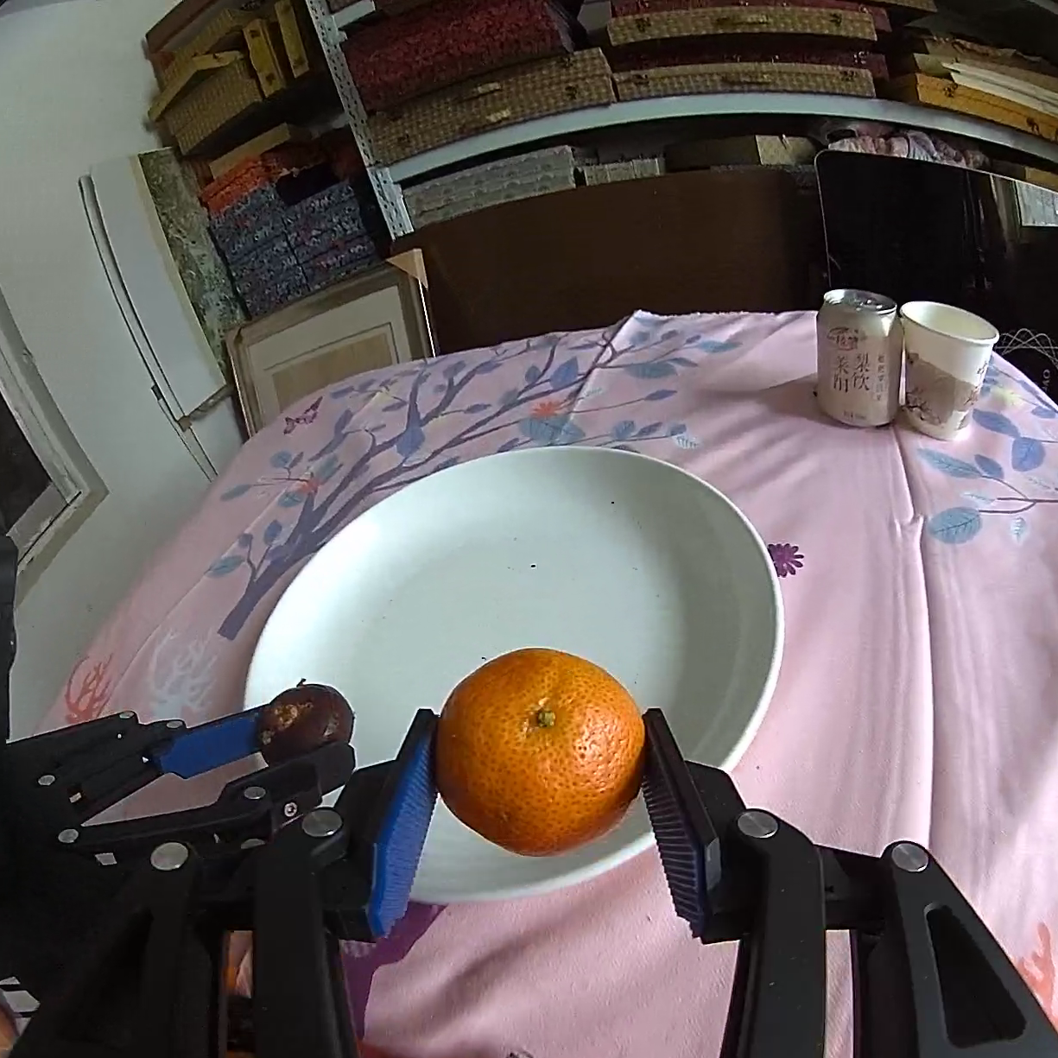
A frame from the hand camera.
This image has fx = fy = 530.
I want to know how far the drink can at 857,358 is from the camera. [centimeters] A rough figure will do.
28 centimeters or so.
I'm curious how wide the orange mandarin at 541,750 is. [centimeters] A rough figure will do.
Around 4 centimeters, I'd say.
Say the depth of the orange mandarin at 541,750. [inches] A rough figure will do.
Around 4 inches.
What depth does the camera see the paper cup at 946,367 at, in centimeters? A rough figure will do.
I'd say 25 centimeters.
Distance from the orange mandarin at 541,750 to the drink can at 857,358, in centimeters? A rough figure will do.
It's about 33 centimeters.
